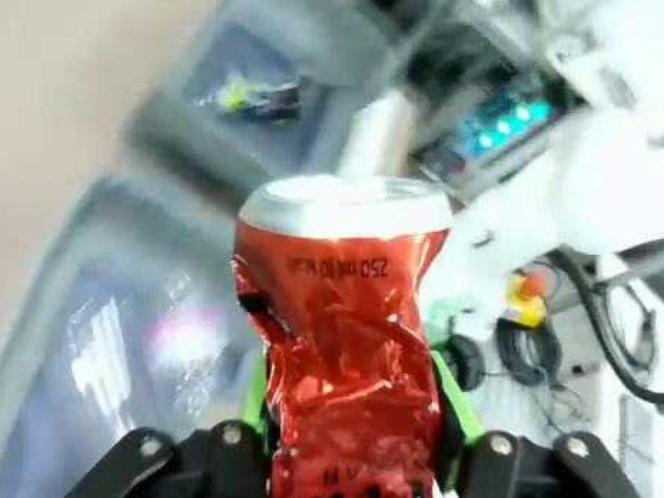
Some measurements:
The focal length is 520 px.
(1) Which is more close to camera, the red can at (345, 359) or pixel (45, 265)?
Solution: The red can at (345, 359)
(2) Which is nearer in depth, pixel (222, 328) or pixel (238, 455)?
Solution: Pixel (238, 455)
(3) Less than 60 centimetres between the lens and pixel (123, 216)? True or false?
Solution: True
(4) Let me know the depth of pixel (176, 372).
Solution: 38.8 centimetres
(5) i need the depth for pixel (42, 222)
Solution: 37.0 centimetres
